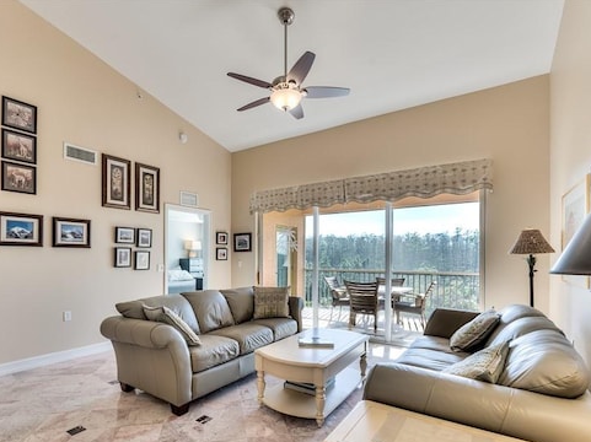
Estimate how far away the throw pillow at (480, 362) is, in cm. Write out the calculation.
Endpoints: (443, 372), (509, 341)
Actual size ≈ 35.5 cm
Size in the image = √((509 − 443)² + (372 − 341)²) = 73 px
Focal length ≈ 320 px
Distance from the camera = focal length × actual size / size in the image = 320 × 35.5 / 73 = 155.6 cm
